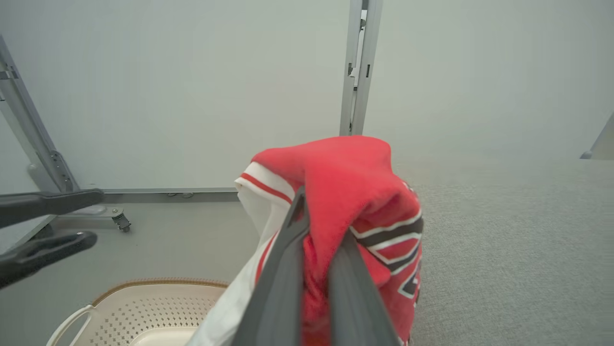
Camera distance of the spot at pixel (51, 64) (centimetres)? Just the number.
62.1
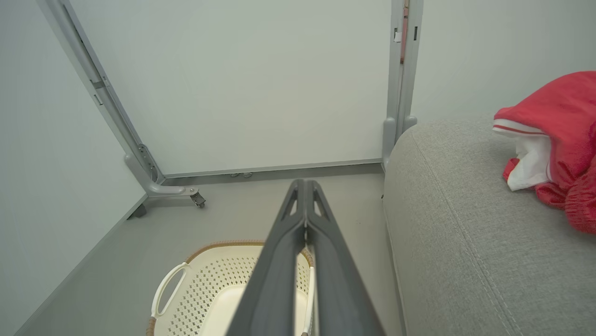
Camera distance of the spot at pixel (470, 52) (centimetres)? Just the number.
63.3
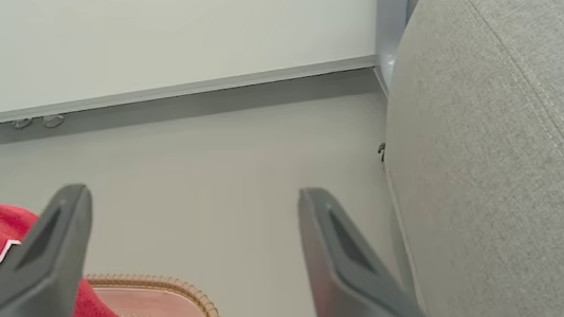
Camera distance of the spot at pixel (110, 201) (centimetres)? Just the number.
74.4
